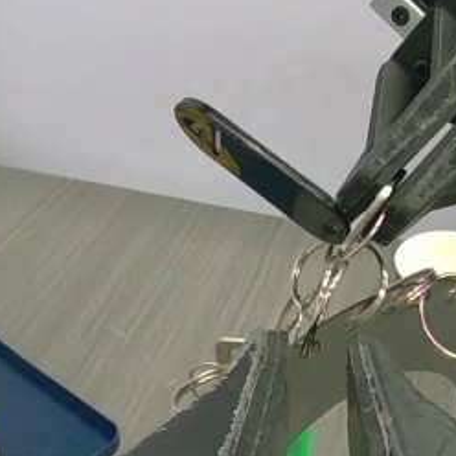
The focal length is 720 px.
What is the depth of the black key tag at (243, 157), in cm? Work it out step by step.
Real size: about 4.7 cm
Edge pixels: (176, 106), (346, 234)
Size in pixels = sqrt((346 - 176)^2 + (234 - 106)^2) = 213 px
Depth = focal length * real size / size in pixels = 720 * 4.7 / 213 = 15.9 cm
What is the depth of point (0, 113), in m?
0.886
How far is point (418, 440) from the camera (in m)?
0.089
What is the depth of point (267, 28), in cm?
76.6
